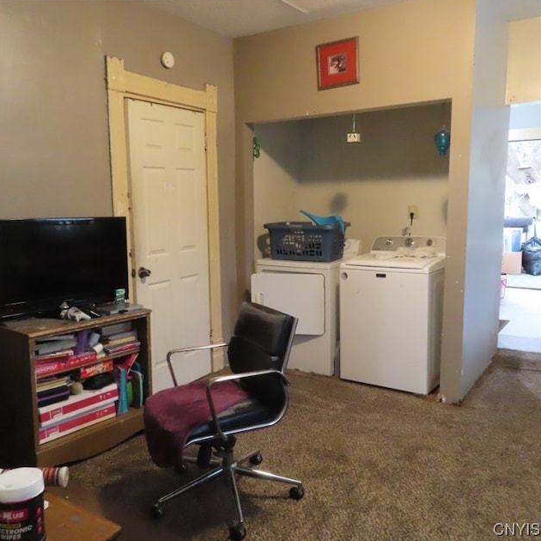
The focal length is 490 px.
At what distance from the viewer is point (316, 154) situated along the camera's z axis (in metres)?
4.38

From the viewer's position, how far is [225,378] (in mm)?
1827

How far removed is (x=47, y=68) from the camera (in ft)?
8.14

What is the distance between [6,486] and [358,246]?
3.36 m

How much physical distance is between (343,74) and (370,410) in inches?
85.3

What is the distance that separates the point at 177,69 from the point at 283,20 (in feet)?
2.57

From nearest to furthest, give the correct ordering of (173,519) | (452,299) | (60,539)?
(60,539)
(173,519)
(452,299)

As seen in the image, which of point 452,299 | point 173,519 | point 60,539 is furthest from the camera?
point 452,299

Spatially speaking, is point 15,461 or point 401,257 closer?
point 15,461

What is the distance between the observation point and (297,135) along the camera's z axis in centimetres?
439

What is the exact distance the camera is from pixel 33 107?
2433 millimetres

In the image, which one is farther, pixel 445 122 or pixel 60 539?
pixel 445 122

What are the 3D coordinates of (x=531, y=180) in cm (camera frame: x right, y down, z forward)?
(445, -153, 837)

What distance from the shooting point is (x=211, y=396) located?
2.01 meters

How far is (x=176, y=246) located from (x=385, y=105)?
5.36 ft

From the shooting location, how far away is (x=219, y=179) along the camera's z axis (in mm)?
3608

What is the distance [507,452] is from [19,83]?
3.04 metres

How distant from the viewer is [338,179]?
429 centimetres

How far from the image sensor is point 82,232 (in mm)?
2538

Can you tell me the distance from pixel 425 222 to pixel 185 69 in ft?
7.03

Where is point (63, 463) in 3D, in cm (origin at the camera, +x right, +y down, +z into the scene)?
(-100, 93, 236)

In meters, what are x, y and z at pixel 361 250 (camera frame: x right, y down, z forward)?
(0.79, -0.17, 4.24)

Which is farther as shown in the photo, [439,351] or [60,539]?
[439,351]
